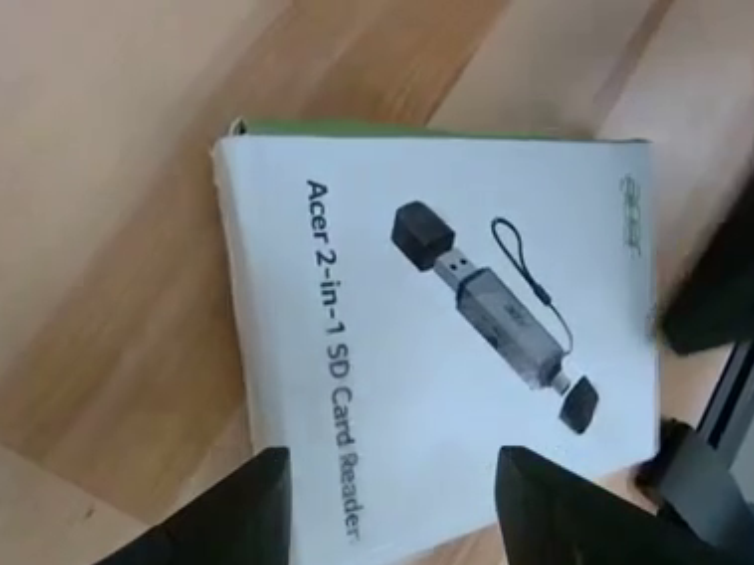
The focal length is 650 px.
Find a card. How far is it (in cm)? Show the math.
Location: (458, 339)
Edge pixels: (430, 134), (447, 539)
Span in the image = sqrt((447 - 430)^2 + (539 - 134)^2) = 405 px
Real span ≈ 8.2 cm
Depth = focal length * real span / span in the image = 650 * 8.2 / 405 = 13.2 cm
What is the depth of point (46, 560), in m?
0.109
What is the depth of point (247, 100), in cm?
12.2
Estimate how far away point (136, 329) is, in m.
0.114
